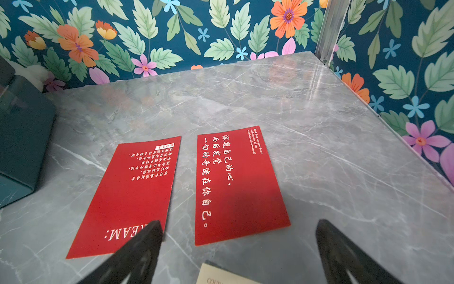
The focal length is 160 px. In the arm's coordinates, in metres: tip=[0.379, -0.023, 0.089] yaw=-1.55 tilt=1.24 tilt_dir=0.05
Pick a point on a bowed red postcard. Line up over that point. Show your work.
Bowed red postcard: at (131, 198)
Going straight down, the gripper lands at: (240, 258)
Gap right in the image ≈ -0.136 m
Gap up in the image ≈ 0.059 m
Image right, in the arm's axes = (cos(yaw), sin(yaw)) = (cos(-1.55), sin(-1.55)) = (0.021, -1.000)
Image up, in the arm's axes = (-sin(yaw), cos(yaw)) = (1.000, 0.021)
Move = gap right · image right + gap up · image up = -0.136 · (0.021, -1.000) + 0.059 · (1.000, 0.021) = (0.056, 0.137) m
Target = tip + move = (0.379, -0.023) + (0.056, 0.137) = (0.435, 0.114) m
Distance to move = √(0.056² + 0.137²) = 0.148 m
Lined up already (within 0.02 m)? 0.148 ≥ 0.02, so no
